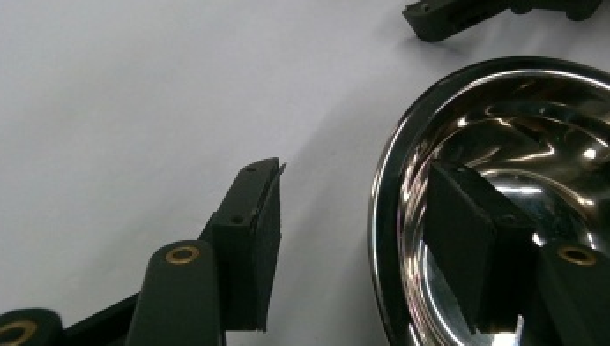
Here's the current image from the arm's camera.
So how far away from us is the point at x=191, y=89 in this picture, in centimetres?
16.4 cm.
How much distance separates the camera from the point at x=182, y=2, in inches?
7.1 in.
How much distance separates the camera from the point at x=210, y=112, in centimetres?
16.1 cm.
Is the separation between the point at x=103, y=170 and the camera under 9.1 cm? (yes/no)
No.
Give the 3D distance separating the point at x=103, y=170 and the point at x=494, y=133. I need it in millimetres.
145 mm.
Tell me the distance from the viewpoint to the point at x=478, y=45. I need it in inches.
7.6 in.
